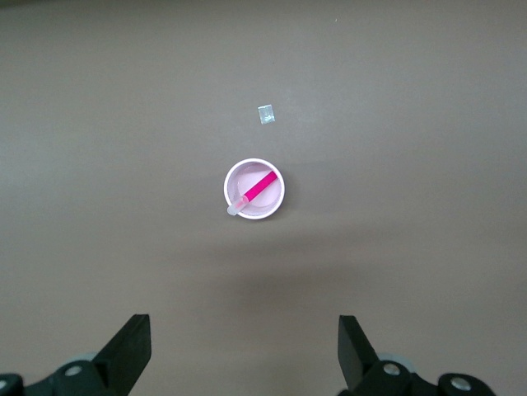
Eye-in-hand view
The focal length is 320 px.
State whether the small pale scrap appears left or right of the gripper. right
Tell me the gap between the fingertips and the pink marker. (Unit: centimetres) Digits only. 37.1
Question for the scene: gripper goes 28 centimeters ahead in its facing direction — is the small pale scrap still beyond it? Yes.
